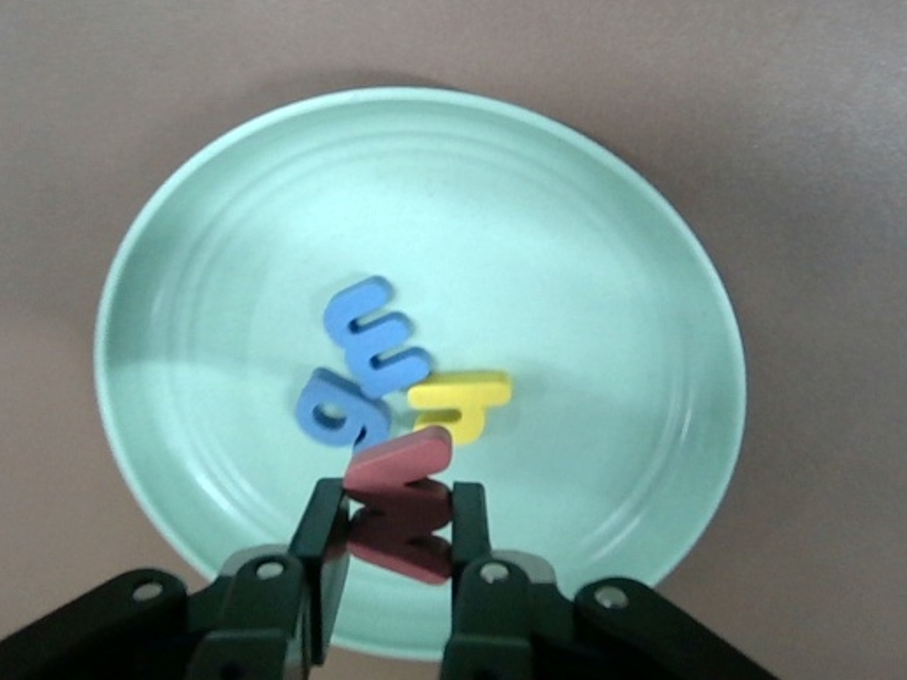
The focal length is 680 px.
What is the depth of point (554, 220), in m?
0.20
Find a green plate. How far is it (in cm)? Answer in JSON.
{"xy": [535, 262], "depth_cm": 21.0}
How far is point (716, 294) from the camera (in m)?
0.19
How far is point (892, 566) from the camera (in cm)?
24.9
